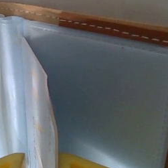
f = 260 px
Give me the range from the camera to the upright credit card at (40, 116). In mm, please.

roughly 106 mm

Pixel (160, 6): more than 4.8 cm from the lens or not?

yes

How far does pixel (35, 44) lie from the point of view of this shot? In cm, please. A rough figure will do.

roughly 11 cm

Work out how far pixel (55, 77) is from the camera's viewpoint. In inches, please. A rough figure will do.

roughly 4 in

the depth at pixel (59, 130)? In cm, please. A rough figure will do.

roughly 12 cm

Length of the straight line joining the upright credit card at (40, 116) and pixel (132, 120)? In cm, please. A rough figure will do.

roughly 4 cm

